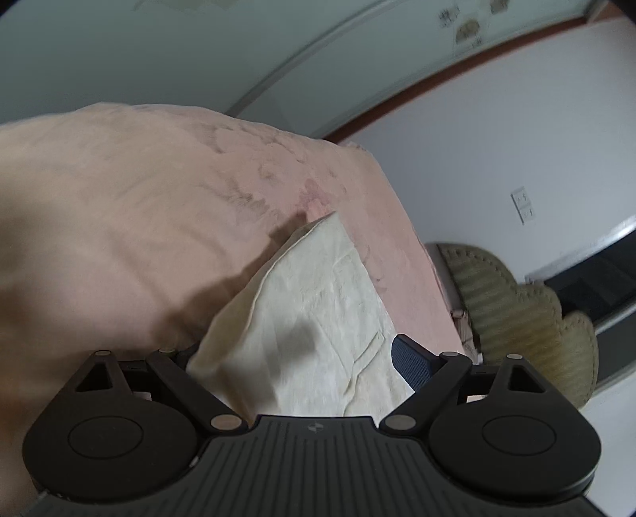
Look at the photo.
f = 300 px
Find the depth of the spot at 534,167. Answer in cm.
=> approx. 114.6 cm
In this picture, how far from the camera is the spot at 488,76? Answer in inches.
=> approx. 42.3 in
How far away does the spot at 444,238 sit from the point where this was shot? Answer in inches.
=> approx. 56.4 in
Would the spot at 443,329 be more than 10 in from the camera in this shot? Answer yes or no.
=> yes
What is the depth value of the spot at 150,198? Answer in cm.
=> approx. 13.0 cm
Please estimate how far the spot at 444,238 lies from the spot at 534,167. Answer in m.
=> approx. 0.652 m
